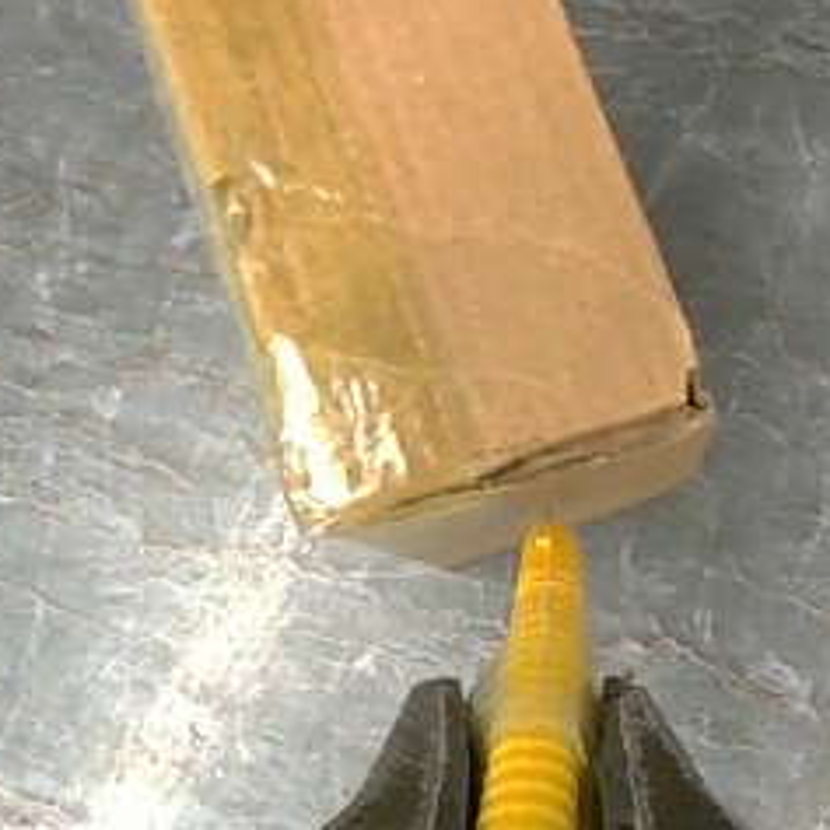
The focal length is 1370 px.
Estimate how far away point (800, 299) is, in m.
0.26
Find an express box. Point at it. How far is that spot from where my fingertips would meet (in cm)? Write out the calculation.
Where the fingertips would meet: pixel (536, 723), depth ≈ 14.9 cm
Express box: pixel (362, 99), depth ≈ 17.7 cm
Forward = object depth - fingertip depth = 17.7 - 14.9 = 2.8 cm
Right of the fingertips ≈ -2.3 cm
Down from the fingertips ≈ -7.7 cm
Straight-line distance = √(forward² + right² + down²) = √(2.8² + (-2.3)² + (-7.7)²) = 8.5 cm
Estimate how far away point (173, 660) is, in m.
0.27
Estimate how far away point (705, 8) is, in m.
0.27
